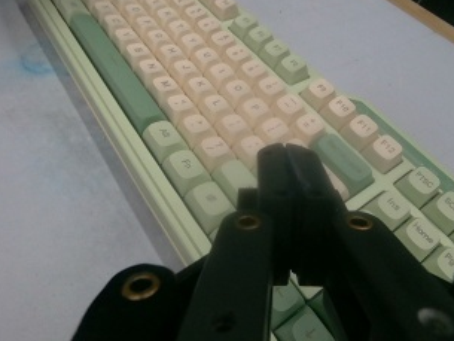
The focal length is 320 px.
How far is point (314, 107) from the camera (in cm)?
20.8
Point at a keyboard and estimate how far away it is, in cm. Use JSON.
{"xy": [200, 90], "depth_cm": 19.8}
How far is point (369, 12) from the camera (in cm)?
38.7
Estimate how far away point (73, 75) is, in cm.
21.3
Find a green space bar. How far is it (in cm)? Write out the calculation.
Position in the image: (137, 103)
Opposite edges: (103, 78), (125, 63)
Apparent span = sqrt((125 - 103)**2 + (78 - 63)**2) = 27 px
Actual span ~ 1.6 cm
Depth = focal length * actual span / apparent span = 320 * 1.6 / 27 = 19.0 cm
